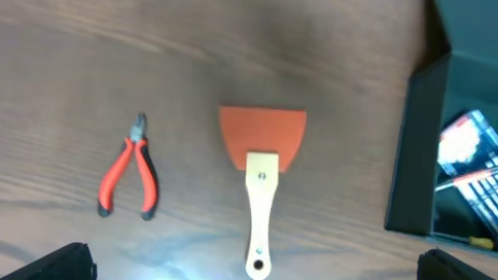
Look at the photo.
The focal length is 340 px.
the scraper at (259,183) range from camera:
34.3 cm
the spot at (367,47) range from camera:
40.0 cm
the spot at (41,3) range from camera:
38.2 cm
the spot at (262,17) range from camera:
39.8 cm
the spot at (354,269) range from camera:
34.9 cm
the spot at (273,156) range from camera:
34.9 cm
